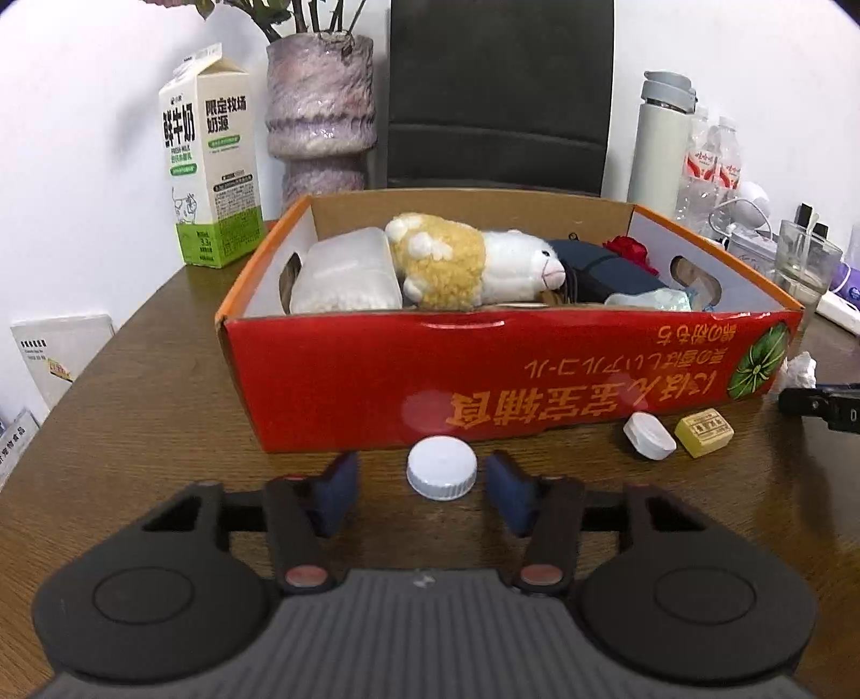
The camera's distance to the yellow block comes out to 172 millimetres.
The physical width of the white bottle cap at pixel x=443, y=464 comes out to 28 millimetres.
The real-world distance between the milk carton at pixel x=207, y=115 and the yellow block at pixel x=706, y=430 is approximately 450 millimetres.
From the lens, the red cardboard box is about 150 millimetres away.
